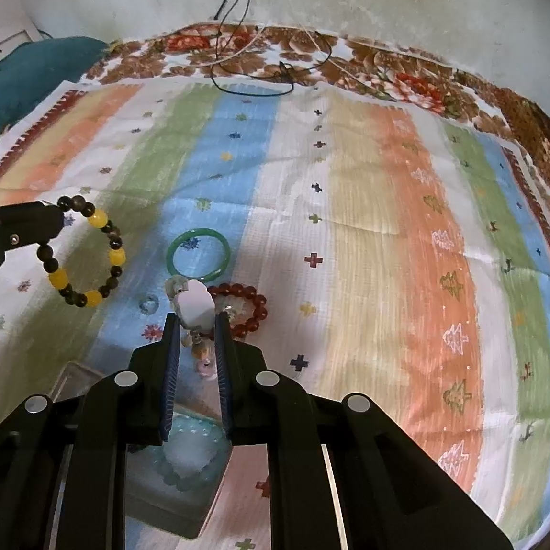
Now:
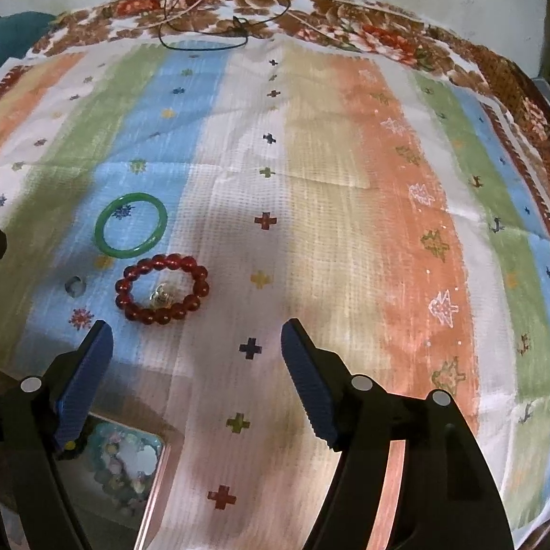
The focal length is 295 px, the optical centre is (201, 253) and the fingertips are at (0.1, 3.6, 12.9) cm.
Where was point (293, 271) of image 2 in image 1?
[334, 303]
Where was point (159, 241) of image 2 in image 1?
[223, 272]
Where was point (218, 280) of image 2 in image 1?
[274, 307]
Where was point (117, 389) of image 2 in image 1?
[185, 394]
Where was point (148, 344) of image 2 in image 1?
[213, 358]
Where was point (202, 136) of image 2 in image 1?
[259, 181]
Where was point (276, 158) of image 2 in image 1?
[322, 206]
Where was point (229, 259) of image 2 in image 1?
[282, 290]
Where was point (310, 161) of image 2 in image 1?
[350, 209]
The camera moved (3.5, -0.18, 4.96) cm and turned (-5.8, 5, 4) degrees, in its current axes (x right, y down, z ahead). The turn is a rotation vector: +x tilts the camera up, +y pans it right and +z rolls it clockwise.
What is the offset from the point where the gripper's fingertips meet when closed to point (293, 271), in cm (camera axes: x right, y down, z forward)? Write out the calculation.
Match in image 1: (334, 303)
Lens distortion: too large to triangulate
Depth ≈ 23.8 cm
Right of the camera ≈ 7.6 cm
Down from the camera ≈ 1.5 cm
Offset = (right, down, depth) − fingertips = (7.6, 1.5, 23.8) − (0.1, 3.6, 12.9) = (7.5, -2.1, 10.9) cm
Between the fingers? no
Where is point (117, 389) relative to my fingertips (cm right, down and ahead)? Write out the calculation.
Match in image 1: (185, 394)
Lens distortion: too large to triangulate
Depth ≈ 20.5 cm
Right of the camera ≈ -6.5 cm
Down from the camera ≈ 10.5 cm
Offset = (right, down, depth) − fingertips = (-6.5, 10.5, 20.5) − (0.1, 3.6, 12.9) = (-6.6, 6.9, 7.6) cm
Between the fingers? no
